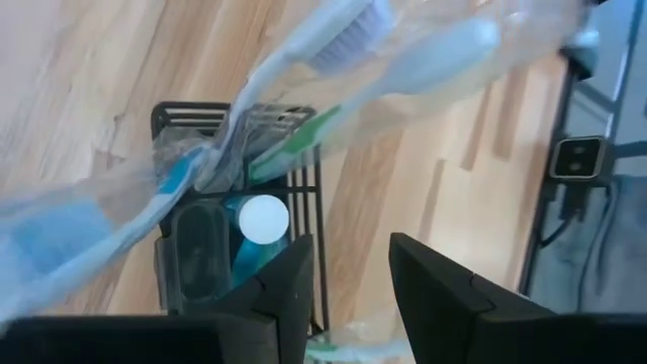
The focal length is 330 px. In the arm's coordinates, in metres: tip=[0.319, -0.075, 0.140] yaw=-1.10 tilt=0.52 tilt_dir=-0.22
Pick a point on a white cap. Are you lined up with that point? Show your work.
White cap: pixel (265, 218)
Spot straight below the gripper: (271, 218)
Gap right in the picture ≈ -0.023 m
Gap up in the picture ≈ 0.006 m
Picture right, in the arm's axes = (cos(yaw), sin(yaw)) = (cos(-1.10), sin(-1.10)) = (0.454, -0.891)
Picture up, in the arm's axes = (-sin(yaw), cos(yaw)) = (0.891, 0.454)
Move = gap right × picture right + gap up × picture up = -0.023 × (0.454, -0.891) + 0.006 × (0.891, 0.454) = (-0.005, 0.023) m
Goal = tip + move = (0.319, -0.075) + (-0.005, 0.023) = (0.314, -0.052) m
Length of the move = √((-0.005)² + 0.023²) = 0.024 m
Lined up (within 0.02 m)? 0.024 ≥ 0.02, so no
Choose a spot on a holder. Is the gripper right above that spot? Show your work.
Holder: pixel (238, 252)
Spot straight below the gripper: (271, 218)
Gap right in the picture ≈ -0.034 m
Gap up in the picture ≈ -0.010 m
Picture right, in the arm's axes = (cos(yaw), sin(yaw)) = (cos(-1.10), sin(-1.10)) = (0.454, -0.891)
Picture up, in the arm's axes = (-sin(yaw), cos(yaw)) = (0.891, 0.454)
Move = gap right × picture right + gap up × picture up = -0.034 × (0.454, -0.891) + (-0.010) × (0.891, 0.454) = (-0.024, 0.026) m
Goal = tip + move = (0.319, -0.075) + (-0.024, 0.026) = (0.295, -0.049) m
Length of the move = √((-0.024)² + 0.026²) = 0.035 m
Lined up (within 0.02 m)? 0.035 ≥ 0.02, so no
